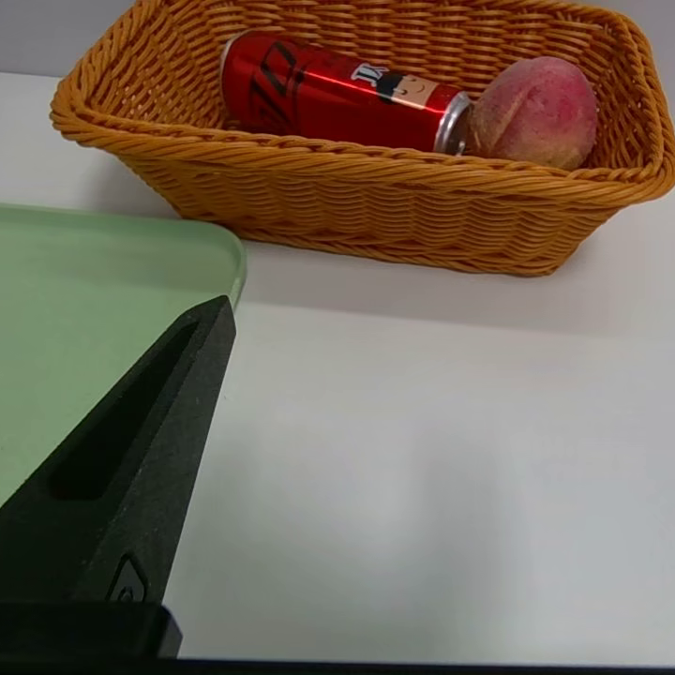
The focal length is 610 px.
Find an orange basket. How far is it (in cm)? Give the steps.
Position in the image: (470, 214)
Edges: (66, 137), (674, 137)
Size in pixels = 674 − 66 = 608 px
True size ≈ 28.5 cm
Depth = focal length × true size ÷ size in pixels = 610 × 28.5 ÷ 608 = 28.6 cm
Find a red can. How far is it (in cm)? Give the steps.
Position in the image: (307, 92)
Edges: (222, 76), (469, 110)
Size in pixels = √((469 − 222)² + (110 − 76)²) = 249 px
True size ≈ 15.5 cm
Depth = focal length × true size ÷ size in pixels = 610 × 15.5 ÷ 249 = 38.0 cm
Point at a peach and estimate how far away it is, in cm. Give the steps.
Position in the image: (532, 120)
Edges: (478, 100), (596, 118)
Size in pixels = √((596 − 478)² + (118 − 100)²) = 119 px
True size ≈ 6.6 cm
Depth = focal length × true size ÷ size in pixels = 610 × 6.6 ÷ 119 = 33.8 cm
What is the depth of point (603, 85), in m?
0.376
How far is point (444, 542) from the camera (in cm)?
25.0
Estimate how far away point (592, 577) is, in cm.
24.4
